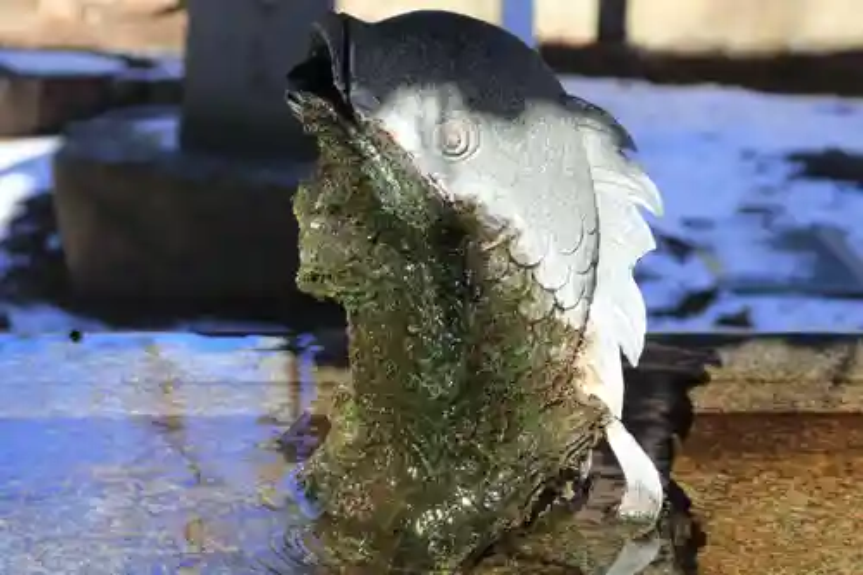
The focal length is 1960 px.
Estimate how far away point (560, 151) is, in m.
1.335
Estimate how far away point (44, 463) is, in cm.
156.4
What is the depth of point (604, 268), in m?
1.378
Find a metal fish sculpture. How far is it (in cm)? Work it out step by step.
Location: (465, 285)
Edges: (449, 16), (475, 560)
Size in the image = sqrt((475 - 449)^2 + (560 - 16)^2) = 545 px
Real size: about 38.0 cm
Depth = focal length * real size / size in the image = 1960 * 38.0 / 545 = 136.7 cm
